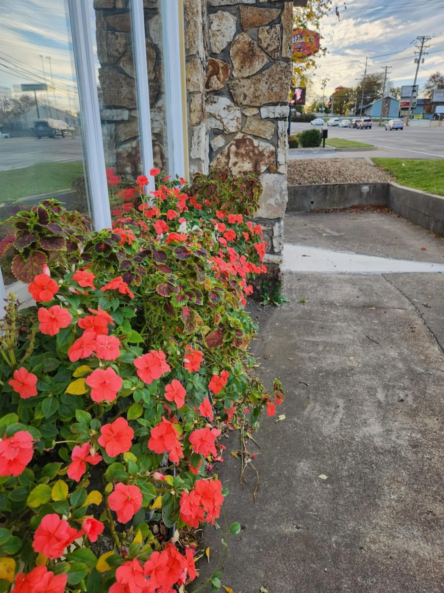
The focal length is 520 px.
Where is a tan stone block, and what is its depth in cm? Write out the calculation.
Location: (263, 86)
Endpoints: (233, 96), (290, 76)
Span in pixels = sqrt((290 - 233)^2 + (96 - 76)^2) = 60 px
True span: about 41.0 cm
Depth = focal length * true span / span in pixels = 520 * 41.0 / 60 = 355.3 cm
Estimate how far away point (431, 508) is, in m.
2.566
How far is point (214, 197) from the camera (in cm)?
307.5
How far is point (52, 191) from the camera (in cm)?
250.3
